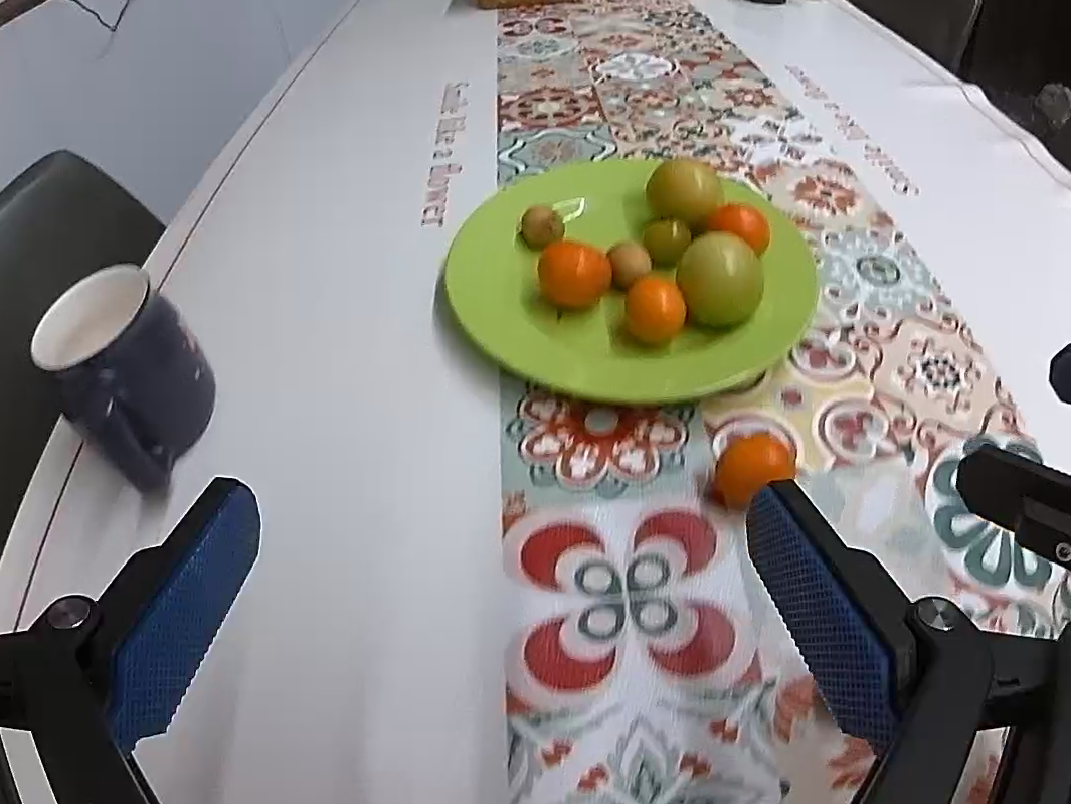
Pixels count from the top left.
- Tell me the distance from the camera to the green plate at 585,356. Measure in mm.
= 309
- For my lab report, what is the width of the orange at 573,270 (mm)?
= 39
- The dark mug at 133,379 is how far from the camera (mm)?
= 260
